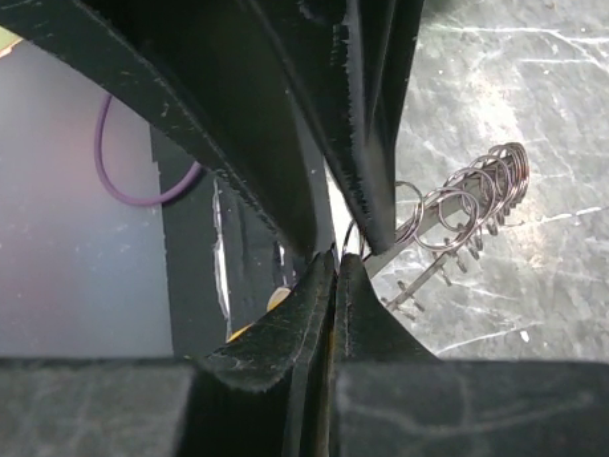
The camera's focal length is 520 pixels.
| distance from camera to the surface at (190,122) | 117 millimetres |
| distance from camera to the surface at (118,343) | 484 millimetres |
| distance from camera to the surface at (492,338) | 392 millimetres |
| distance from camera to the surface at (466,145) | 428 millimetres |
